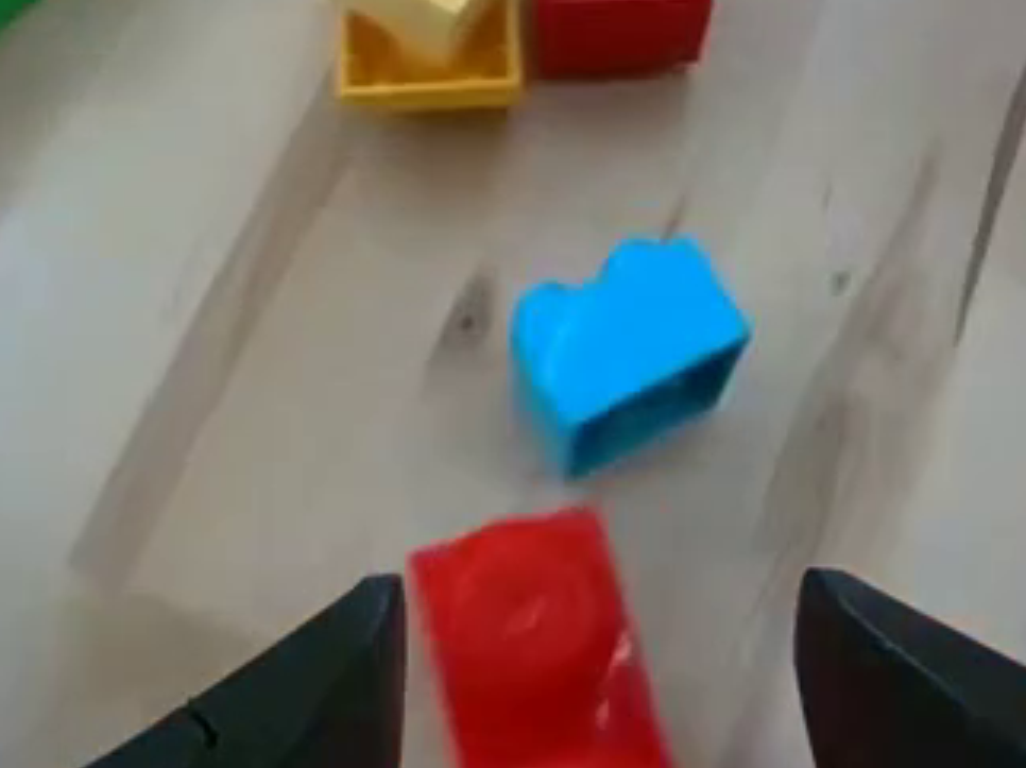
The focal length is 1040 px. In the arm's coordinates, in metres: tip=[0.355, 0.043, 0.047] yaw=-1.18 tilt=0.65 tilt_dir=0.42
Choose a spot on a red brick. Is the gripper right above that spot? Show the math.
Red brick: at (556, 744)
Going straight down, the gripper lands at: (599, 640)
Gap right in the image ≈ -0.005 m
Gap up in the image ≈ -0.013 m
Image right, in the arm's axes = (cos(yaw), sin(yaw)) = (cos(-1.18), sin(-1.18)) = (0.381, -0.925)
Image up, in the arm's axes = (-sin(yaw), cos(yaw)) = (0.925, 0.381)
Move = gap right × image right + gap up × image up = -0.005 × (0.381, -0.925) + (-0.013) × (0.925, 0.381) = (-0.014, 0.000) m
New position = tip + move = (0.355, 0.043) + (-0.014, 0.000) = (0.341, 0.043) m
Distance to move = √((-0.014)² + 0.000²) = 0.014 m
Lined up (within 0.02 m)? 0.014 < 0.02, so yes
